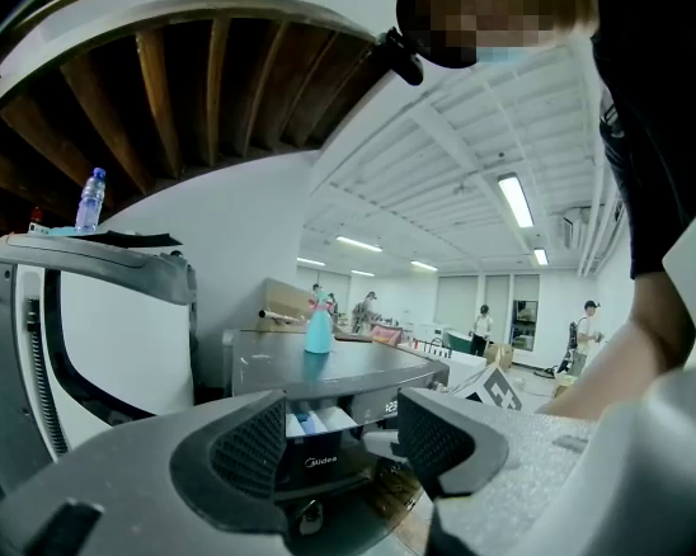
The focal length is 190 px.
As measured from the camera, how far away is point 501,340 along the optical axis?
405.3 centimetres

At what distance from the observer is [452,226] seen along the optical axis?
3.297m

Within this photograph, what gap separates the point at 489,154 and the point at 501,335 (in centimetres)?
454.9

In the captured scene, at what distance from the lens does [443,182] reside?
7.247 ft

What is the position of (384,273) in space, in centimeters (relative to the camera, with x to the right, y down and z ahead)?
(94.9, -12.2, 496.9)

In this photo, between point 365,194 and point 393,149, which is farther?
point 365,194

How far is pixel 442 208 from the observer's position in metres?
2.822

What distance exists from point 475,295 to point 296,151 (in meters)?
5.156

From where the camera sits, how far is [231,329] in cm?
142.9

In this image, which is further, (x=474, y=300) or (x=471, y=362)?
(x=474, y=300)

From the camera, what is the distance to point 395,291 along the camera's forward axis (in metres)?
5.042

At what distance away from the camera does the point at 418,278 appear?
201.32 inches

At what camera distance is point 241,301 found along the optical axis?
59.24 inches

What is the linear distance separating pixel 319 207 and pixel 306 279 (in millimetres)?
2144

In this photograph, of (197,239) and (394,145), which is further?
(394,145)

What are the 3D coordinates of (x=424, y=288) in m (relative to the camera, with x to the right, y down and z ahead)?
(2.128, 0.282, 5.076)

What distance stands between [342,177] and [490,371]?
280.1 cm
